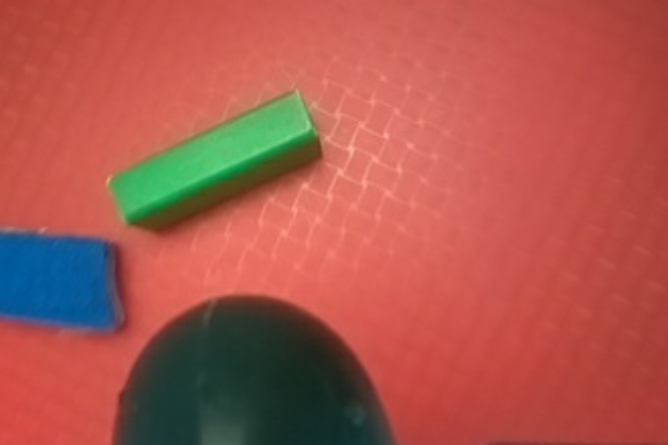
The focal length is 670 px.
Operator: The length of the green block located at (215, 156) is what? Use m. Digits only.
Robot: 0.062
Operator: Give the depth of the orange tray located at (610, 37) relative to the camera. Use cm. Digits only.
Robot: 20.4
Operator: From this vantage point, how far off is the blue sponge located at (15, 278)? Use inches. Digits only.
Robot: 8.4
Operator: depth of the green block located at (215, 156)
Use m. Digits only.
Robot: 0.195
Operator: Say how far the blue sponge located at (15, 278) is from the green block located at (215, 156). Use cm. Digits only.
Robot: 7.7
